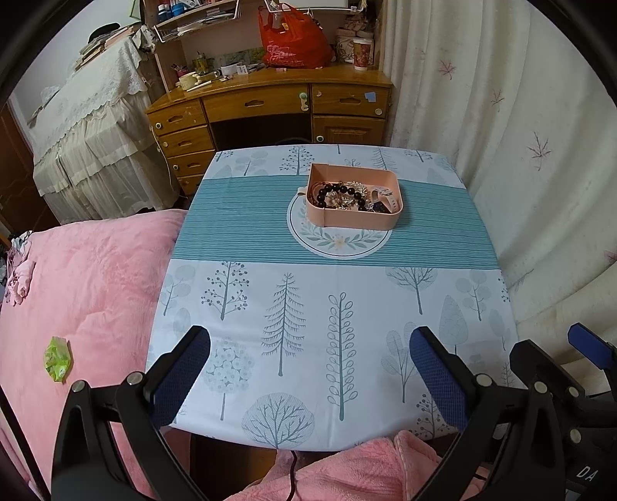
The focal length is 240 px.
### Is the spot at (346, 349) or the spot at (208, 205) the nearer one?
The spot at (346, 349)

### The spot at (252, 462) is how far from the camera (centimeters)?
60.2 cm

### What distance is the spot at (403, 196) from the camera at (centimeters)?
46.7 cm

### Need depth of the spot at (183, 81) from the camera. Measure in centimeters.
79.9 cm

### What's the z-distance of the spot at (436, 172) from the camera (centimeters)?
51.1 cm

